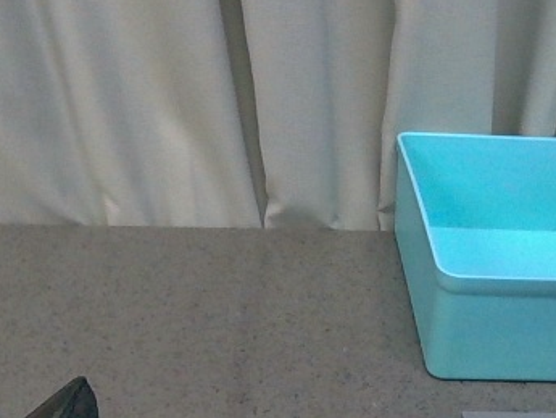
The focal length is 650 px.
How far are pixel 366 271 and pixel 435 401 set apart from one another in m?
0.17

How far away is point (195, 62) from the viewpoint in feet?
1.90

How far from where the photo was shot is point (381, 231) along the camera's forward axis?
66.4 centimetres

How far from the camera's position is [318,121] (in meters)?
0.60

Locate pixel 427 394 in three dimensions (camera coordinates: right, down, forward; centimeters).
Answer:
(11.0, 13.5, 45.6)

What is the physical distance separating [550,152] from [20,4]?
1.643 ft

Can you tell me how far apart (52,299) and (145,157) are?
167 mm

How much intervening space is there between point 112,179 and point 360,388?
33.1 centimetres

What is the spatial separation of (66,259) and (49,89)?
0.16 m

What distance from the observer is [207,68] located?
0.58 metres

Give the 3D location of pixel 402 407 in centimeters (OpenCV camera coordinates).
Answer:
(8.9, 14.1, 44.5)

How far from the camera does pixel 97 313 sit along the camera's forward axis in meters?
0.54

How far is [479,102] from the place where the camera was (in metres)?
0.60

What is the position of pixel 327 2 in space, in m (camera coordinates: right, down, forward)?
(0.043, -0.174, 0.565)

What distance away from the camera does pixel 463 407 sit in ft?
1.46

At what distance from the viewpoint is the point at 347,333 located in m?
0.52

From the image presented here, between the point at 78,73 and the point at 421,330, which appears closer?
the point at 421,330

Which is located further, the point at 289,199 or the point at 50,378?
the point at 289,199

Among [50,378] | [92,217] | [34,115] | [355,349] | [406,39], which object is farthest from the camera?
[92,217]

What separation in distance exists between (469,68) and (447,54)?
0.089 ft

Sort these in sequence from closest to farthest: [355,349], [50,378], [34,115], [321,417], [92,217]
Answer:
1. [321,417]
2. [50,378]
3. [355,349]
4. [34,115]
5. [92,217]

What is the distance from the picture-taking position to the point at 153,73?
0.60m

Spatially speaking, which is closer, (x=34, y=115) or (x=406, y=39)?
(x=406, y=39)
